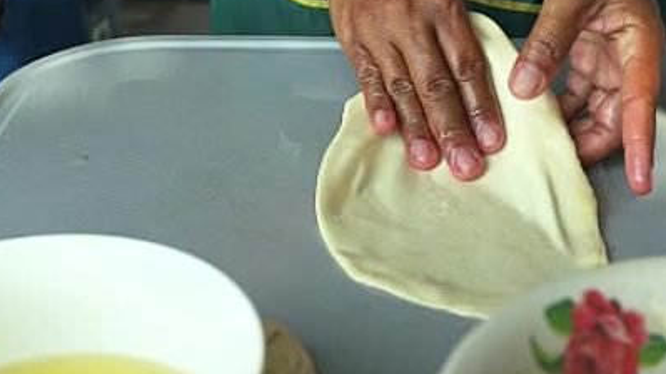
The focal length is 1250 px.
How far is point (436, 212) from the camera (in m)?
0.681
